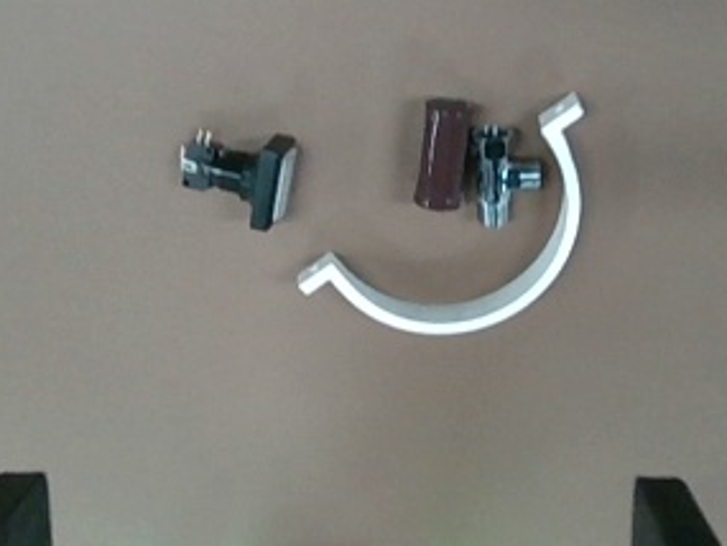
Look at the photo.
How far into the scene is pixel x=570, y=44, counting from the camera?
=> 552 millimeters
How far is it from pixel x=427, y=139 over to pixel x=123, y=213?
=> 191 millimeters
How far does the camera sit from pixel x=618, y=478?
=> 678 millimeters
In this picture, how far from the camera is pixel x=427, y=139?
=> 561 millimeters
